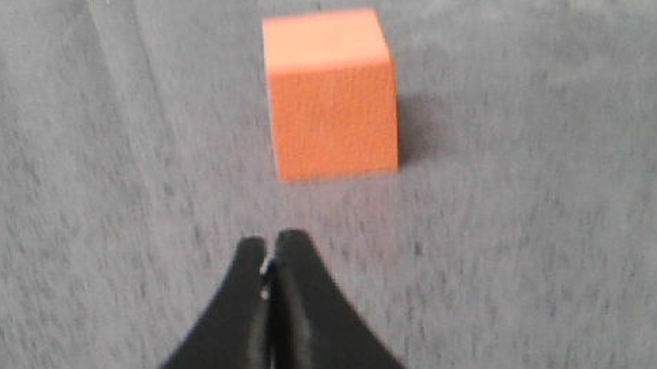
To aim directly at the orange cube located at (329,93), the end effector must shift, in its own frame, down.
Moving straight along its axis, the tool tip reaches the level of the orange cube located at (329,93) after 20 centimeters.
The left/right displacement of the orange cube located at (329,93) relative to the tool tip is 2 centimeters to the right.
